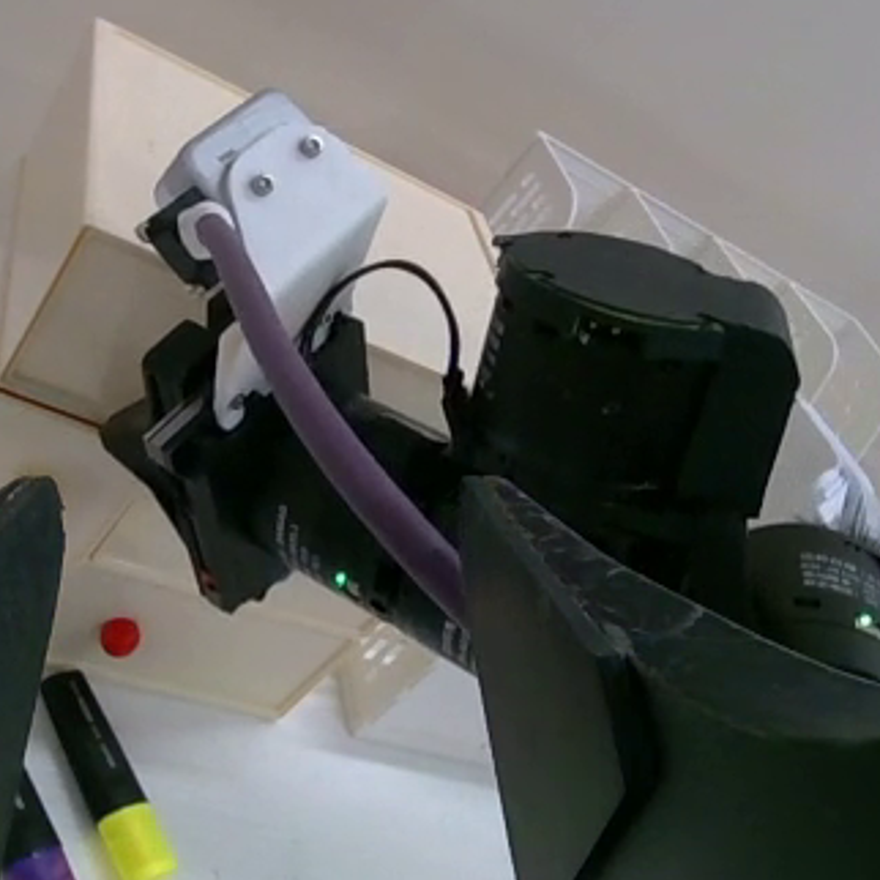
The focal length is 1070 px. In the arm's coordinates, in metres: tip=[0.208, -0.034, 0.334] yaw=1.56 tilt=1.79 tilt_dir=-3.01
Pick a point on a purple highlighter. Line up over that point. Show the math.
Purple highlighter: pixel (34, 864)
Spot straight below the gripper: below the picture
Offset right in the picture ~ 0.081 m
Offset up in the picture ~ 0.121 m
Picture right, in the arm's axes = (cos(yaw), sin(yaw)) = (cos(1.56), sin(1.56)) = (0.011, 1.000)
Picture up, in the arm's axes = (-sin(yaw), cos(yaw)) = (-1.000, 0.011)
Move = offset right * picture right + offset up * picture up = 0.081 * (0.011, 1.000) + 0.121 * (-1.000, 0.011) = (-0.120, 0.082) m
Goal = tip + move = (0.208, -0.034) + (-0.120, 0.082) = (0.088, 0.048) m
Distance to move = sqrt((-0.120)**2 + 0.082**2) = 0.145 m
Lined up already (within 0.02 m)? 0.145 >= 0.02, so no
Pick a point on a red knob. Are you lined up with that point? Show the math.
Red knob: pixel (118, 638)
Spot straight below the gripper: below the picture
Offset right in the picture ~ 0.090 m
Offset up in the picture ~ 0.222 m
Picture right, in the arm's axes = (cos(yaw), sin(yaw)) = (cos(1.56), sin(1.56)) = (0.011, 1.000)
Picture up, in the arm's axes = (-sin(yaw), cos(yaw)) = (-1.000, 0.011)
Move = offset right * picture right + offset up * picture up = 0.090 * (0.011, 1.000) + 0.222 * (-1.000, 0.011) = (-0.221, 0.092) m
Goal = tip + move = (0.208, -0.034) + (-0.221, 0.092) = (-0.013, 0.058) m
Distance to move = sqrt((-0.221)**2 + 0.092**2) = 0.239 m
Lined up (within 0.02 m)? 0.239 >= 0.02, so no
